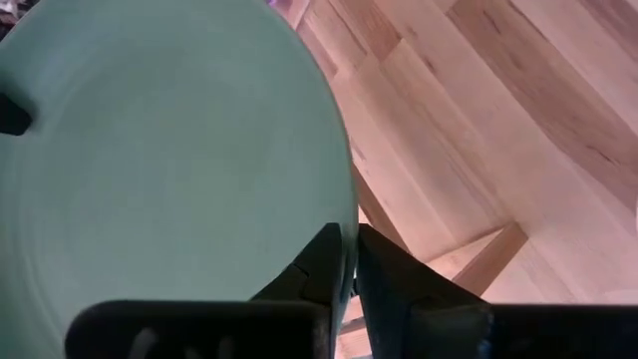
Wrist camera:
As seen in the photo, which lies farther from the camera: the point at (331, 131) or the point at (193, 103)?
The point at (193, 103) is more distant.
Estimate the true distance between the point at (193, 103) and the point at (395, 165). [millimetres] No need to be exact.
roughly 289 mm
Answer this for the image: the point at (181, 49) closer to the camera than the point at (600, 193)? Write 1 for yes and 0 for no.
1
How far would I have to move to get from the point at (600, 193) to the point at (69, 235) in a straight line? [millimetres] No need to be exact.
Around 364 mm, point to point.
Camera-to-point at (69, 235) range? [millimetres] No need to be exact.
Depth: 167 mm.
What is the depth value of the point at (353, 233)? [millimetres] No need to be exact.
It's roughly 97 mm from the lens.
